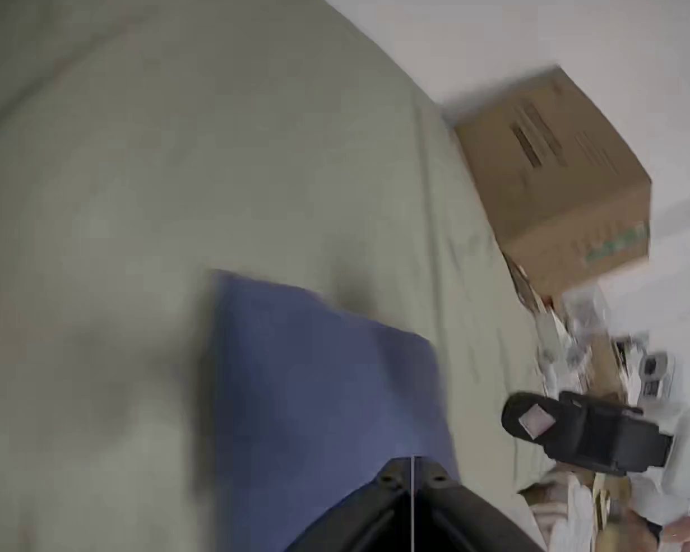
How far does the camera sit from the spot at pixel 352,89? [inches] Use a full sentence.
The spot at pixel 352,89 has a depth from the camera of 20.4 in.
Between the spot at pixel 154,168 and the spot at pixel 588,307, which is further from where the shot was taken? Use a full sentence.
Comparing the spot at pixel 588,307 with the spot at pixel 154,168, the object at greater depth is the spot at pixel 588,307.
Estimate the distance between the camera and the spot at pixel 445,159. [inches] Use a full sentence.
The distance from the camera to the spot at pixel 445,159 is 30.4 in.
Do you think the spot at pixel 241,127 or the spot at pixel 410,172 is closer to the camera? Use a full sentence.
Of the spot at pixel 241,127 and the spot at pixel 410,172, the camera is closer to the spot at pixel 241,127.
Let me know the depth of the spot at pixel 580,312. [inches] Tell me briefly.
The spot at pixel 580,312 sits 47.6 in from the camera.
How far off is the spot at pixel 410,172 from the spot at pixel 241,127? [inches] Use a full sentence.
The 3D distance between the spot at pixel 241,127 and the spot at pixel 410,172 comes to 12.9 in.
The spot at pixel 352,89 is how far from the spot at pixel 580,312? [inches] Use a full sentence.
The spot at pixel 352,89 lies at a distance from the spot at pixel 580,312 of about 54.4 in.
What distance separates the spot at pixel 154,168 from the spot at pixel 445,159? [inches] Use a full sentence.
The distance from the spot at pixel 154,168 to the spot at pixel 445,159 is 28.6 in.
